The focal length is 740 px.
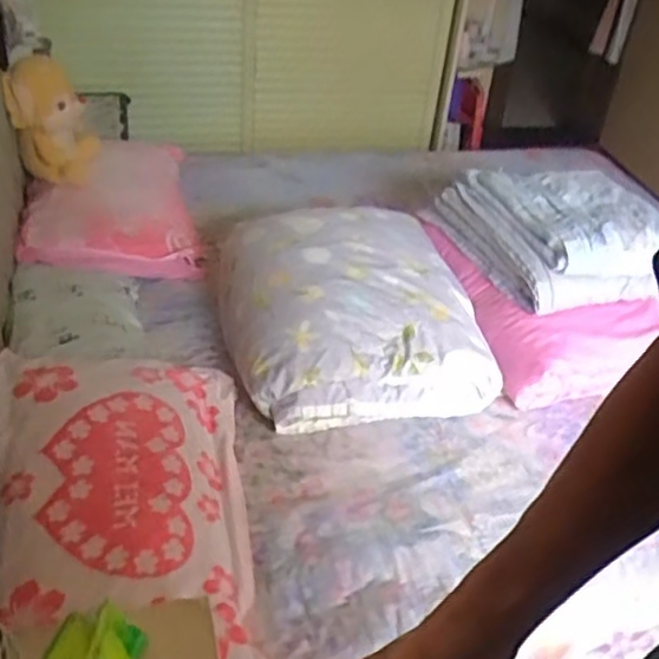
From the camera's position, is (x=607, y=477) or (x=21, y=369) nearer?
(x=607, y=477)

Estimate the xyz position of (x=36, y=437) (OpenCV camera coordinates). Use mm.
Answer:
(-513, 189, 1315)

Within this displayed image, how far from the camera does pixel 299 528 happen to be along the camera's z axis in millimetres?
1356

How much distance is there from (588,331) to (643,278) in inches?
7.16

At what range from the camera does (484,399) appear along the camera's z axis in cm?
162.1

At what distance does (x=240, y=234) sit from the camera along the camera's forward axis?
1.879 meters

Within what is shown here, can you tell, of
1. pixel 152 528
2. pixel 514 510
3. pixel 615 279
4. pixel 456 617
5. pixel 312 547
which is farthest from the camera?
pixel 615 279

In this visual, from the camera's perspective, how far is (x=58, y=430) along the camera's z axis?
1.326 metres

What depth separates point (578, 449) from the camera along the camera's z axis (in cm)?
45.6

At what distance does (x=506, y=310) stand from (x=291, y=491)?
656 millimetres

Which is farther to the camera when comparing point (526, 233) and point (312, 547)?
point (526, 233)

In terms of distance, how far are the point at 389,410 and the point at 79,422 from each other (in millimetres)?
624

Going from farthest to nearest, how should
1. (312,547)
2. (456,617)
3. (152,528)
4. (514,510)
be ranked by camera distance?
1. (514,510)
2. (312,547)
3. (152,528)
4. (456,617)

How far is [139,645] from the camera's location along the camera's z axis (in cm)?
83.9

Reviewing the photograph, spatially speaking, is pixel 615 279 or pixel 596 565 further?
pixel 615 279

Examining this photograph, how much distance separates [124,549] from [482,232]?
3.802 ft

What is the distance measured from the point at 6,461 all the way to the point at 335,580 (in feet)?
1.927

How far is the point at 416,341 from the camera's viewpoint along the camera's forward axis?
1598 millimetres

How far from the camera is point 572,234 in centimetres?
163.9

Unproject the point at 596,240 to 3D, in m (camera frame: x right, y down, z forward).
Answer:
(0.585, -0.195, 1.608)

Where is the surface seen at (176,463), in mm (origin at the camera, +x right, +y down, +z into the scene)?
(-272, 239, 1334)

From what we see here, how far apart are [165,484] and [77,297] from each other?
0.676 meters

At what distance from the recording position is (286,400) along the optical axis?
1497mm
